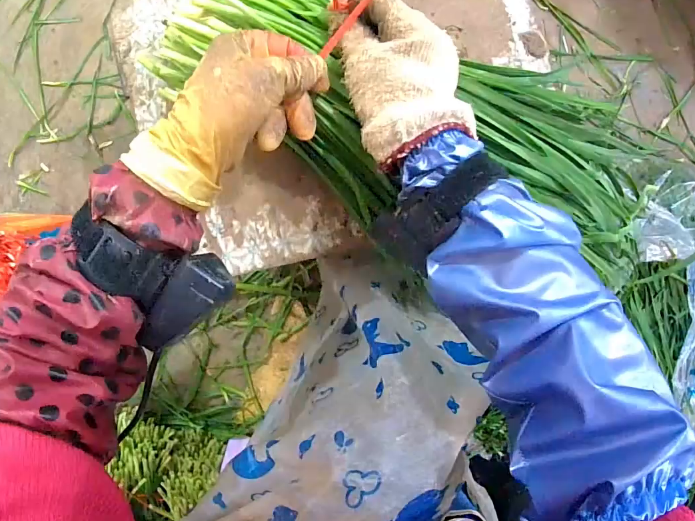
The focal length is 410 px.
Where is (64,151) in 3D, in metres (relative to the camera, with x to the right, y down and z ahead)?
(-0.533, -0.209, 0.623)

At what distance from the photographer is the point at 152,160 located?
0.646 ft

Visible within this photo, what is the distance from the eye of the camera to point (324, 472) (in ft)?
0.763

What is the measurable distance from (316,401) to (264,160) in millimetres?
219

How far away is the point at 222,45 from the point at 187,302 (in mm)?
156

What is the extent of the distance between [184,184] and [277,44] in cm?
11.1

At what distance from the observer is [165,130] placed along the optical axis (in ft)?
0.661

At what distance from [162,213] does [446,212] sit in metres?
0.166

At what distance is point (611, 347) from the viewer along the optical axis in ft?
0.604

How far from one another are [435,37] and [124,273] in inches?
9.68

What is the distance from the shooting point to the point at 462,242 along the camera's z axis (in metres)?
0.238

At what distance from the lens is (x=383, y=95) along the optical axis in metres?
0.244

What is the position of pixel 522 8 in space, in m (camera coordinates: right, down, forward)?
(0.195, -0.251, 0.338)

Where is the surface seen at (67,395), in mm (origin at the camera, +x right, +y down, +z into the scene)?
(-154, 79, 182)

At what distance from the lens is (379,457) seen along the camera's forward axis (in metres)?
0.226

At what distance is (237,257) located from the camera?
1.281ft

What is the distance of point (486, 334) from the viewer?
0.765 feet

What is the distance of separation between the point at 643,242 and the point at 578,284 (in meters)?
0.405
